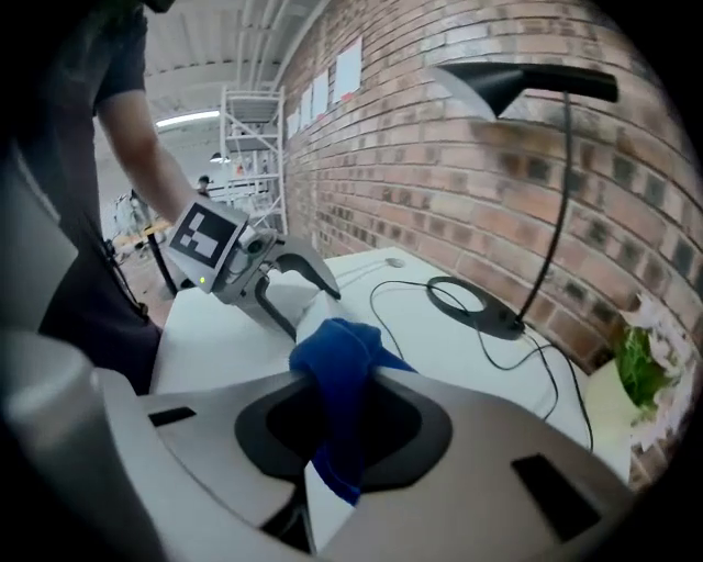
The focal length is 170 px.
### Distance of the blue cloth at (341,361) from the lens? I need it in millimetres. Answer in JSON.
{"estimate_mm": 83}

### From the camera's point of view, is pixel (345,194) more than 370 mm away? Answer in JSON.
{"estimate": true}

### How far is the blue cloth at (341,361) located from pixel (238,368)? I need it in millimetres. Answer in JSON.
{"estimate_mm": 160}

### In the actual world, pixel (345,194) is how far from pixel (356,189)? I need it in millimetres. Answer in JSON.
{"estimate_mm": 93}

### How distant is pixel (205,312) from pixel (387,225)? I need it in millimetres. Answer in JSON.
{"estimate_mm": 548}

